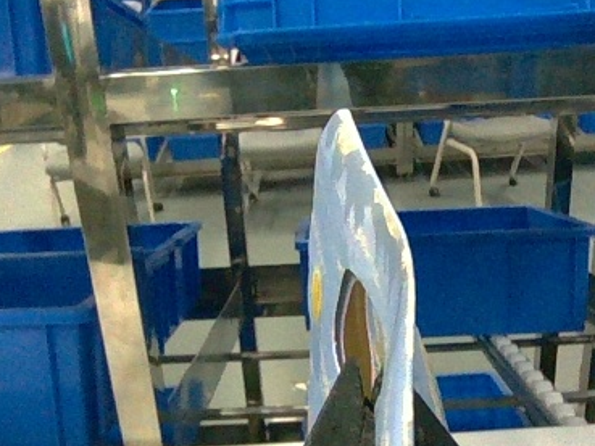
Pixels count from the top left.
Q1. What's the depth to point (16, 375)?
A1. 67.7 centimeters

Q2. What's the depth to point (453, 94)?
A2. 48.6 centimeters

Q3. What's the depth to point (542, 235)?
A3. 100.1 centimeters

Q4. What's the depth to point (92, 194)?
A4. 53.7 centimeters

Q5. What's the depth to point (28, 2)?
A5. 78.0 centimeters

